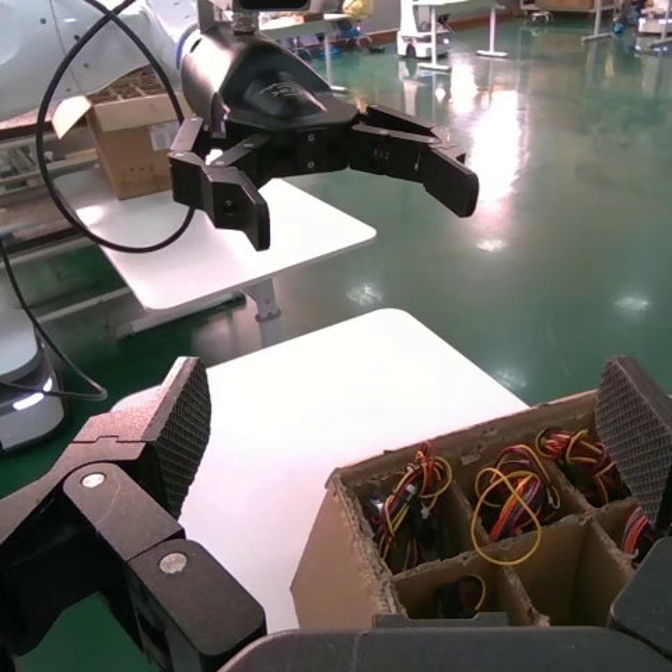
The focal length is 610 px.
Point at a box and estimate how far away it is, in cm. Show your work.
Position in the image: (132, 125)
Edge pixels: (128, 99), (149, 194)
Span in pixels = sqrt((149 - 128)^2 + (194 - 99)^2) = 97 px
Actual span ≈ 29.1 cm
Depth = focal length * actual span / span in pixels = 610 * 29.1 / 97 = 183.0 cm
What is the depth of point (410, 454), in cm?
49.4
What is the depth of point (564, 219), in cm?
282.7
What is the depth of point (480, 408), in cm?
91.6
